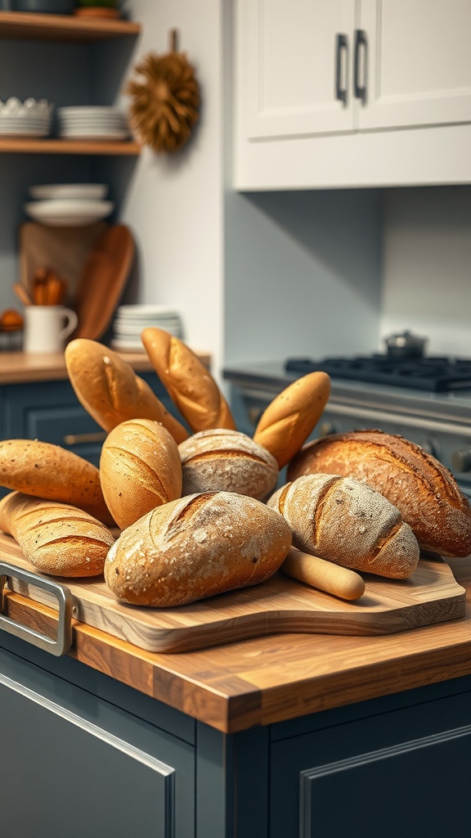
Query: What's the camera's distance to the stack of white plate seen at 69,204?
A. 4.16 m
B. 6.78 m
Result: A
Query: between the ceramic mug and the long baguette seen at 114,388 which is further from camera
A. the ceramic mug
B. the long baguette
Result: A
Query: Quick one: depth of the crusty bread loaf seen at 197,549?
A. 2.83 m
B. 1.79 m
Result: B
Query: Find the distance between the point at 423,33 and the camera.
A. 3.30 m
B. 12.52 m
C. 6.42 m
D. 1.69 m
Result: A
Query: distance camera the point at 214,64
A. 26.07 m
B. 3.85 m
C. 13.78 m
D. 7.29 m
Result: B
